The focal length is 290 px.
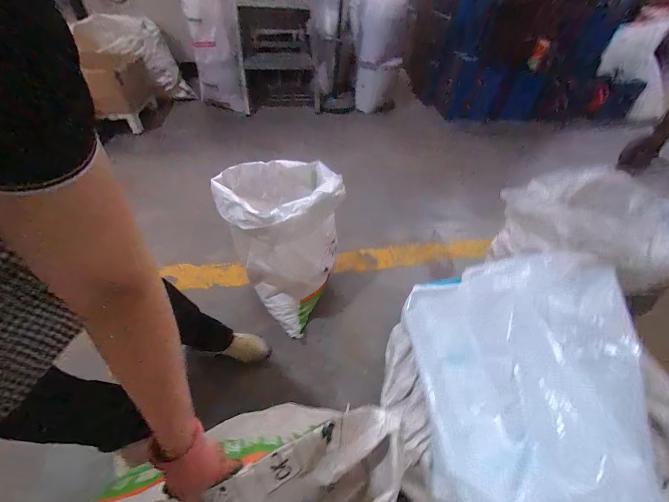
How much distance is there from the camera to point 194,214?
4.872 ft

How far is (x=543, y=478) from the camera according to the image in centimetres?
63.6

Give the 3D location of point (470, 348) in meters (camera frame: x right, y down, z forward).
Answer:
(0.398, 0.284, 0.843)

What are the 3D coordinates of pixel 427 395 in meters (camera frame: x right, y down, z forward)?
(0.272, 0.421, 0.845)

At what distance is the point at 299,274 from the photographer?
0.954 metres

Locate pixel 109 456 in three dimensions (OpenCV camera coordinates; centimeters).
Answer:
(-65.1, 59.2, 83.5)

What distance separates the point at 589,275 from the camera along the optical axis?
78.6 centimetres

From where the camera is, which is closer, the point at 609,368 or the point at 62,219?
the point at 62,219

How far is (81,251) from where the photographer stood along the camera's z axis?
277 mm

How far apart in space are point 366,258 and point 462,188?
74.8 cm

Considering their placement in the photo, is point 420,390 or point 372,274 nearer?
point 420,390

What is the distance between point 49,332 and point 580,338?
3.642 feet

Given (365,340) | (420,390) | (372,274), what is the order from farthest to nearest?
(372,274) > (365,340) > (420,390)

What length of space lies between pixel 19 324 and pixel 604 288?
1211mm

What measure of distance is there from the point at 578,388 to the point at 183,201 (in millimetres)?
1660

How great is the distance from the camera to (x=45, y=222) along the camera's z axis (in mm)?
258

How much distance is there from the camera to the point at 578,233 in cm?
88.1

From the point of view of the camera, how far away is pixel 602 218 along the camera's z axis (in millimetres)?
882

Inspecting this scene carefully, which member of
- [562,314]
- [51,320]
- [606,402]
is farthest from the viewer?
[562,314]

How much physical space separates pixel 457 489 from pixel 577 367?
16.29 inches

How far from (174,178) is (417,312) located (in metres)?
1.307

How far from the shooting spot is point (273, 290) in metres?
1.014

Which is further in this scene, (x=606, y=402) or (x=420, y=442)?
(x=420, y=442)
